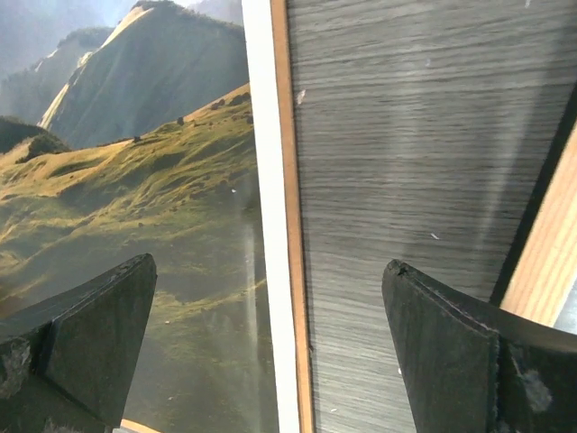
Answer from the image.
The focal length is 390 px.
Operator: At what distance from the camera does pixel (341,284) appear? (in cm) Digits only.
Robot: 17.1
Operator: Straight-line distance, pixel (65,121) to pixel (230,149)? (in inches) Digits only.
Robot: 4.4
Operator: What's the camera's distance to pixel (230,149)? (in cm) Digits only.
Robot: 17.6
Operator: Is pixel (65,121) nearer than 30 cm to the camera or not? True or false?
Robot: true
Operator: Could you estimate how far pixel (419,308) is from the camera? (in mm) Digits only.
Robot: 113
